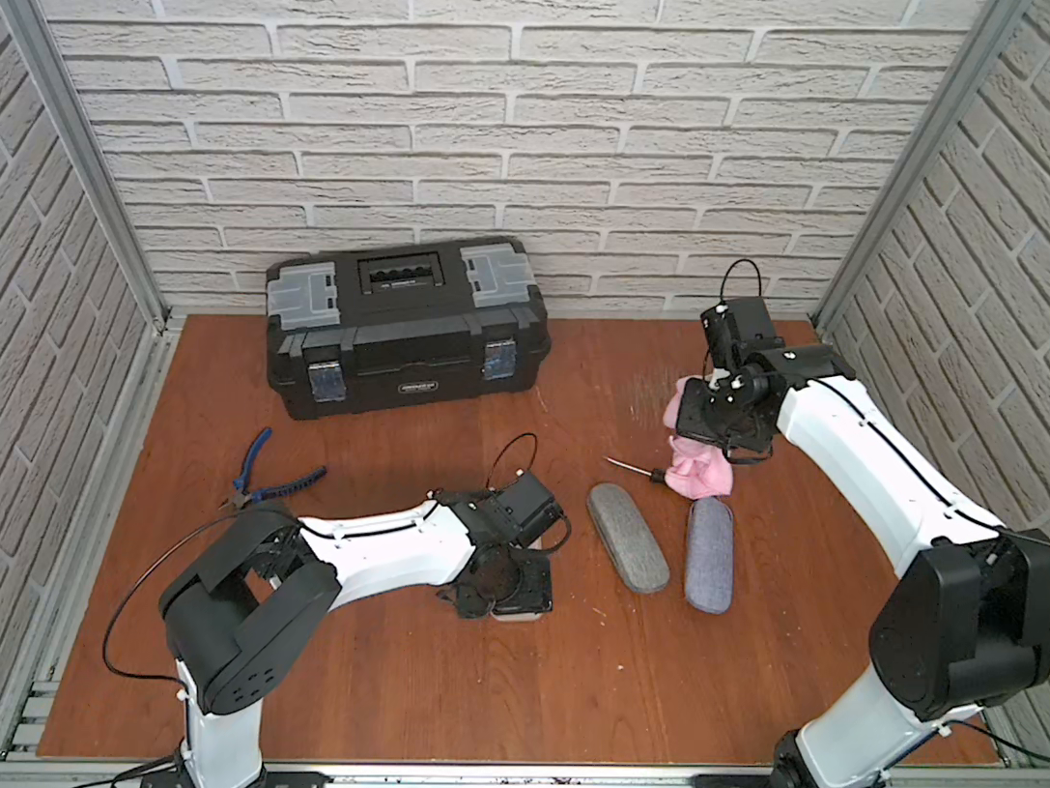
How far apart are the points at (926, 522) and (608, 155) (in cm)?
70.7
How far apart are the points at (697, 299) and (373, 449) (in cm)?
63.9
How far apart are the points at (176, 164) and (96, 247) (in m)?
0.18
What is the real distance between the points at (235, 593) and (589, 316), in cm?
87.2
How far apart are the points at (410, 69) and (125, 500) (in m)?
0.72
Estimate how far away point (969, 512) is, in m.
0.49
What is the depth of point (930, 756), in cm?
80.1
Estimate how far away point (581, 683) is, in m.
0.85
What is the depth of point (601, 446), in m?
1.06
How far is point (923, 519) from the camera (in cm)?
48.5
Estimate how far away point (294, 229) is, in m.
1.14
